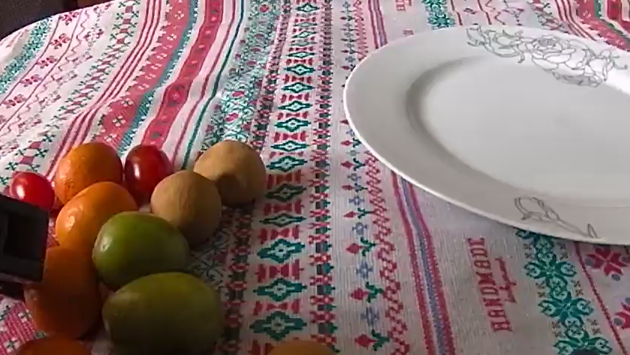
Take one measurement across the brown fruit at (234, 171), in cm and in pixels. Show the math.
Real size ≈ 2.7 cm
Edge pixels: (212, 146), (257, 197)
Size in pixels = √((257 − 212)² + (197 − 146)²) = 68 px
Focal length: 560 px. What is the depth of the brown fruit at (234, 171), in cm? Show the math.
Distance from the camera = focal length × real size / size in pixels = 560 × 2.7 / 68 = 22.2 cm
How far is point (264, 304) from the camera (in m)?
0.180
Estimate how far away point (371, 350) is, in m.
0.165
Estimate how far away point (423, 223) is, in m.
0.205
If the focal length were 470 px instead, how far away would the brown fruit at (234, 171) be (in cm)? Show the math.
Distance from the camera = focal length × real size / size in pixels = 470 × 2.7 / 68 = 18.7 cm
